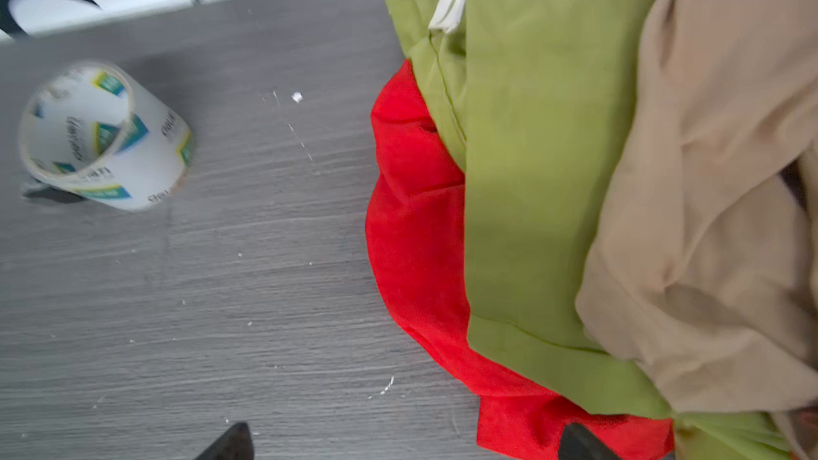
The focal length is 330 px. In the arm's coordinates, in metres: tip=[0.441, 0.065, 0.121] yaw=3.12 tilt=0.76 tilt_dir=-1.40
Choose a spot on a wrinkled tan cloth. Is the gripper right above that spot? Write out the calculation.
Wrinkled tan cloth: at (745, 184)
Where the gripper would land: (438, 391)
Gap right in the image: about 0.125 m
Gap up in the image: about 0.078 m
Image right, in the arm's axes = (cos(yaw), sin(yaw)) = (cos(3.12), sin(3.12)) = (-1.000, 0.022)
Image up, in the arm's axes = (-sin(yaw), cos(yaw)) = (-0.022, -1.000)
Move = gap right * image right + gap up * image up = 0.125 * (-1.000, 0.022) + 0.078 * (-0.022, -1.000) = (-0.127, -0.075) m
Goal = tip + move = (0.441, 0.065) + (-0.127, -0.075) = (0.314, -0.010) m
Length of the move = sqrt((-0.127)^2 + (-0.075)^2) = 0.147 m
Lined up (within 0.02 m)? 0.147 >= 0.02, so no
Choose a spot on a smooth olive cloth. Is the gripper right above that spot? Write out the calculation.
Smooth olive cloth: at (533, 160)
Where the gripper would land: (438, 391)
Gap right in the image: about 0.048 m
Gap up in the image: about 0.090 m
Image right, in the arm's axes = (cos(yaw), sin(yaw)) = (cos(3.12), sin(3.12)) = (-1.000, 0.022)
Image up, in the arm's axes = (-sin(yaw), cos(yaw)) = (-0.022, -1.000)
Move = gap right * image right + gap up * image up = 0.048 * (-1.000, 0.022) + 0.090 * (-0.022, -1.000) = (-0.050, -0.089) m
Goal = tip + move = (0.441, 0.065) + (-0.050, -0.089) = (0.391, -0.024) m
Length of the move = sqrt((-0.050)^2 + (-0.089)^2) = 0.102 m
Lined up (within 0.02 m)? 0.102 >= 0.02, so no
